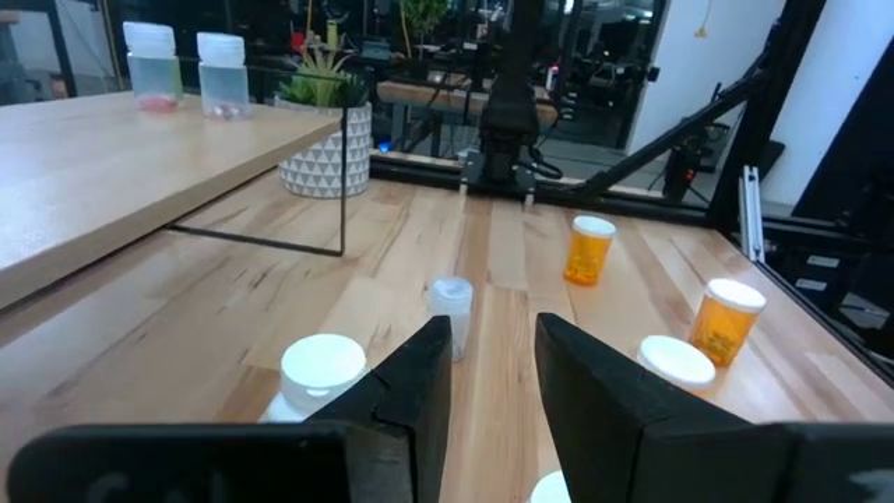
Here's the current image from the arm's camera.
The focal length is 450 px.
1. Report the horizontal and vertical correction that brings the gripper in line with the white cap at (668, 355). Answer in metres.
0.123 to the right, 0.097 down
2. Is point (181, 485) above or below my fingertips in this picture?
below
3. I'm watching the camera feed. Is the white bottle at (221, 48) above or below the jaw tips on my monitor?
above
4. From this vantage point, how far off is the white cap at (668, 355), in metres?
0.278
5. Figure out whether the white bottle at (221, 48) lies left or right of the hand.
left
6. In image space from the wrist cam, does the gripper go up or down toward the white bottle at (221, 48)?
up
